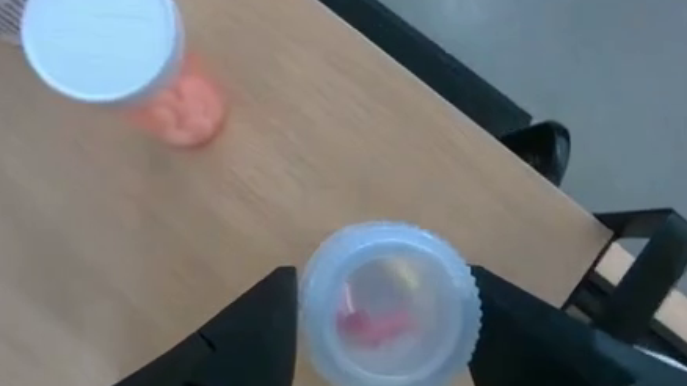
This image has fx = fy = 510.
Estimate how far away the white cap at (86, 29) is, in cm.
8.9
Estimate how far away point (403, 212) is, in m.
0.154
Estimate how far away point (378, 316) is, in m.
0.095
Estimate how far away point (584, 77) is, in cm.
114.2
